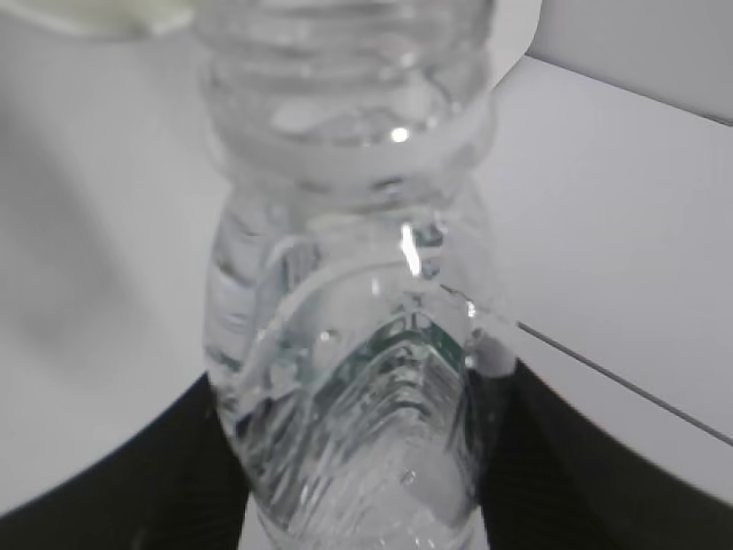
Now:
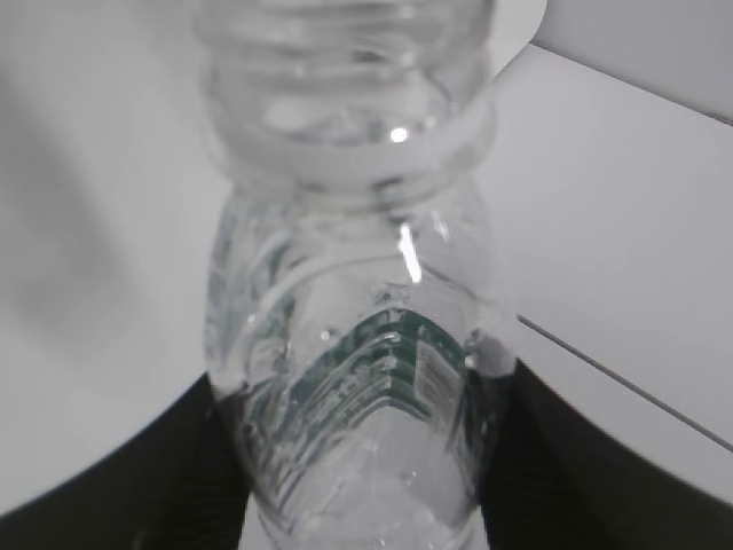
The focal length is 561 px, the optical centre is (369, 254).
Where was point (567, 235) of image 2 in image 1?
[567, 242]
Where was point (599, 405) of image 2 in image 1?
[603, 410]
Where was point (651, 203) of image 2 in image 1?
[650, 208]
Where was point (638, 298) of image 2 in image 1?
[640, 303]
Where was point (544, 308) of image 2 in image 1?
[546, 315]
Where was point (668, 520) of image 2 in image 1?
on the gripper
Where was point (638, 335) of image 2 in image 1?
[641, 339]
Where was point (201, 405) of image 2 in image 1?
on the gripper
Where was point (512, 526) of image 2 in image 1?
on the gripper
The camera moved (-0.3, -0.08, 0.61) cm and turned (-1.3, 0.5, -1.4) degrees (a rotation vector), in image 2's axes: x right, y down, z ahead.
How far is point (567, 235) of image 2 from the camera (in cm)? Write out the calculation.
Same point in image 1: (567, 242)
Lens distortion: small
With the camera's turn undone = (567, 242) rotated by (1.3, -0.5, 1.4) degrees = (562, 234)
Parallax in x = 562 − 567 = -5 px, too small to triangulate
Depth ≈ 56.2 cm
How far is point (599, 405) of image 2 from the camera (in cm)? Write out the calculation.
Same point in image 1: (603, 410)
Lens distortion: small
With the camera's turn undone = (603, 410) rotated by (1.3, -0.5, 1.4) degrees = (592, 401)
Parallax in x = 592 − 599 = -7 px, too small to triangulate
Depth ≈ 45.8 cm
